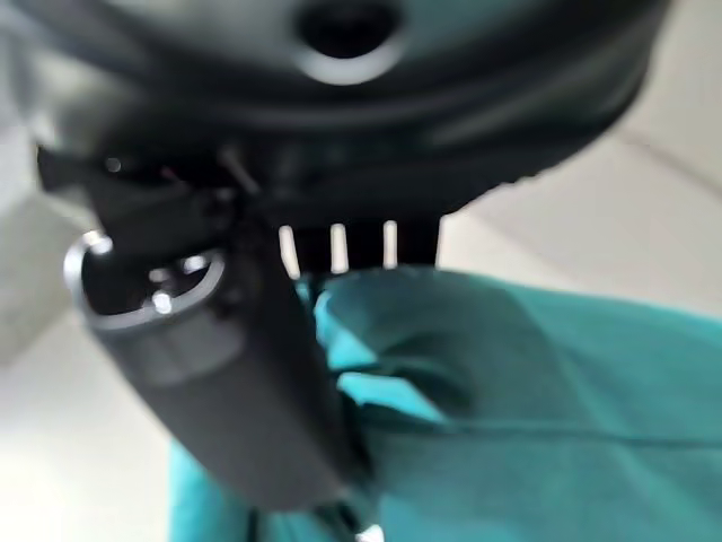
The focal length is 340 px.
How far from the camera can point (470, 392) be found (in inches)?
4.00

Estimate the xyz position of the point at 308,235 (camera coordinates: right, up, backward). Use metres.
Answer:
(-0.018, 0.016, -0.117)

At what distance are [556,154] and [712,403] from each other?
9.5 cm

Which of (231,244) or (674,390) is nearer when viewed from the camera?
(231,244)

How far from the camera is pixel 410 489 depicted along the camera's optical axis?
103mm

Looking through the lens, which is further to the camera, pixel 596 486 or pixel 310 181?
pixel 596 486

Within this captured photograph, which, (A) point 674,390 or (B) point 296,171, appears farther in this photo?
(A) point 674,390

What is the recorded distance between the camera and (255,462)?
0.08 metres

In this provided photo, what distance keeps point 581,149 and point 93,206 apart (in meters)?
0.09

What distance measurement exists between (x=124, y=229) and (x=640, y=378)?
0.15m

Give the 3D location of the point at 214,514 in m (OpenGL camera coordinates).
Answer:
(-0.050, -0.079, -0.116)

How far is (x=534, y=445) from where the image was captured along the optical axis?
4.38 inches

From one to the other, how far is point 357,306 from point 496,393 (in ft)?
0.17

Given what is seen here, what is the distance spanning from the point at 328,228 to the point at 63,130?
73mm

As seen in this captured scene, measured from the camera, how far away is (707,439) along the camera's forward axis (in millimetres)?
96

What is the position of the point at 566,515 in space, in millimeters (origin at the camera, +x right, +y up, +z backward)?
(65, -73, -107)

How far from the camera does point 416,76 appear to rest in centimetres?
4.8

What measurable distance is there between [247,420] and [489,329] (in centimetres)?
7.6

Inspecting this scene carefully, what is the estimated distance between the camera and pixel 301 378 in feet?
0.25

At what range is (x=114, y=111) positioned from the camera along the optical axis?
0.05 meters

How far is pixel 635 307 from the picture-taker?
12.1cm
